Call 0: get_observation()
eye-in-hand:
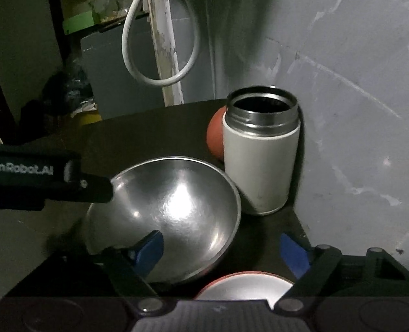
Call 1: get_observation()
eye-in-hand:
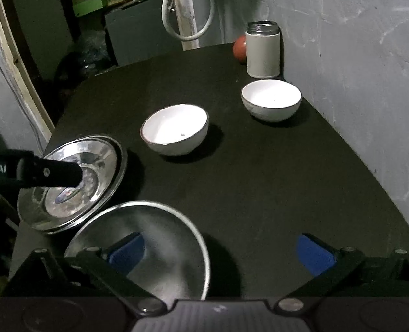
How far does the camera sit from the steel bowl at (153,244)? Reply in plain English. It's about 20.4 centimeters away.
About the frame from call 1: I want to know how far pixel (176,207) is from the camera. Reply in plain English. The camera is 25.6 centimeters from pixel (176,207).
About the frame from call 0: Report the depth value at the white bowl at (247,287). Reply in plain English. Somewhere near 14.4 centimeters.
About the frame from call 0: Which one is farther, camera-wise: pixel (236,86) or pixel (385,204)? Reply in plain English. Pixel (236,86) is the more distant one.
